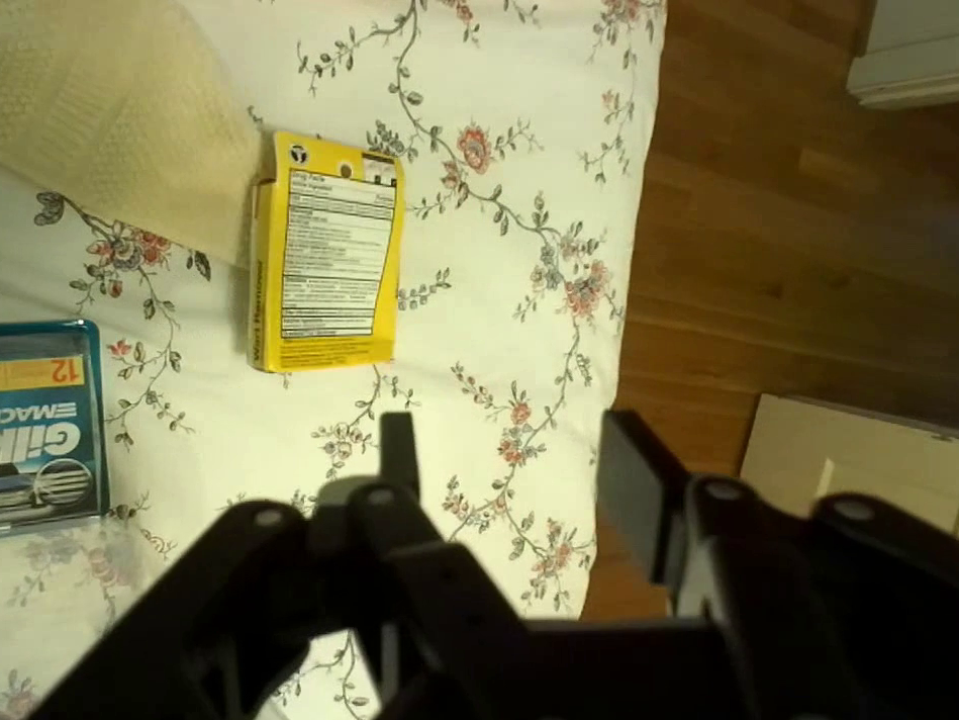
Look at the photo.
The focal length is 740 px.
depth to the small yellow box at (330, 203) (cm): 38
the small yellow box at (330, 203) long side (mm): 118
